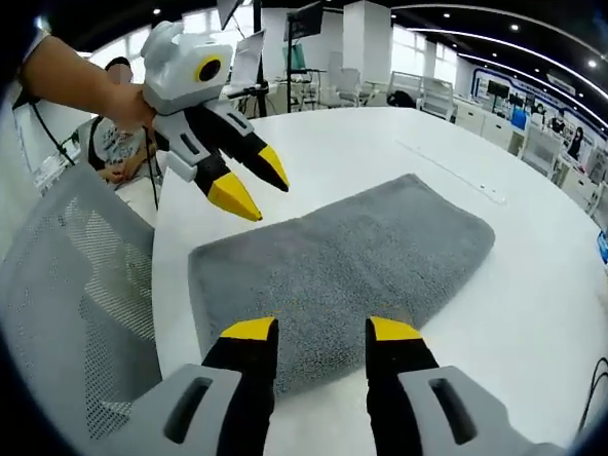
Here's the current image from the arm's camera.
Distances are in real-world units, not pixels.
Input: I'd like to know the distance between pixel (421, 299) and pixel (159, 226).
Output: 37.1 cm
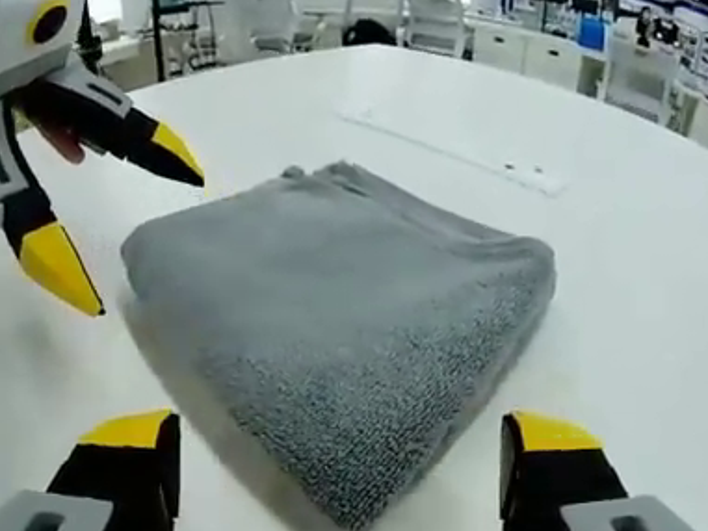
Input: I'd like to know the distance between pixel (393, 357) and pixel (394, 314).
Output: 2.4 cm
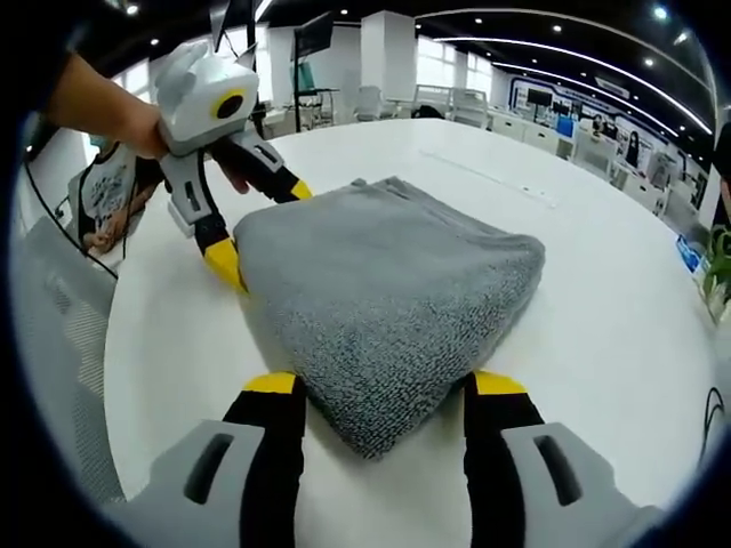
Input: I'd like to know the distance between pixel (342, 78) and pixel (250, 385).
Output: 520.2 cm
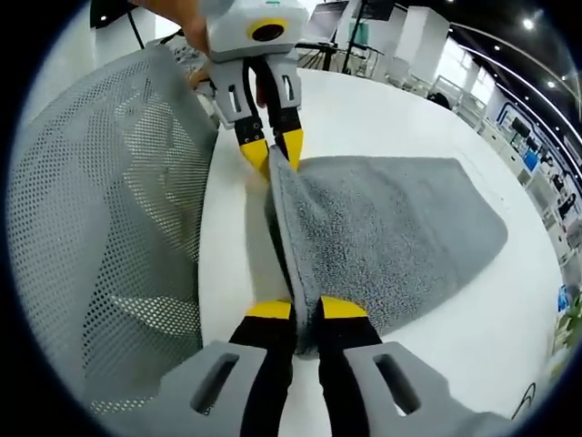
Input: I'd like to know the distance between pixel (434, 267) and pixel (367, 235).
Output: 7.8 cm
